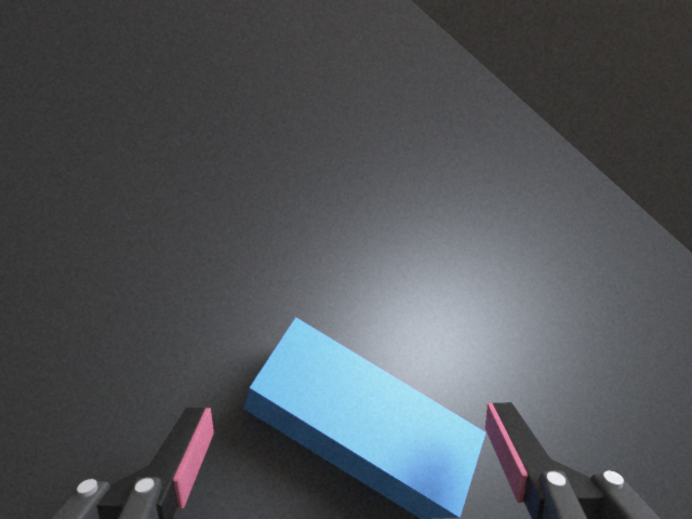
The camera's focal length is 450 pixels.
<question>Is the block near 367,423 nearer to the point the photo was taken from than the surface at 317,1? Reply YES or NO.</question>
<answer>YES</answer>
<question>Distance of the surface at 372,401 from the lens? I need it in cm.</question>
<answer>about 17.4 centimetres</answer>
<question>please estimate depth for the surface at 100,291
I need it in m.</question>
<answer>about 0.203 metres</answer>
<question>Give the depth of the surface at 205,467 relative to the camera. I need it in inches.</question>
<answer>about 7.1 inches</answer>
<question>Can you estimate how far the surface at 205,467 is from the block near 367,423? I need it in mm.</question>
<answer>about 68 millimetres</answer>
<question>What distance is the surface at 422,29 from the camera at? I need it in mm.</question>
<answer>about 378 millimetres</answer>
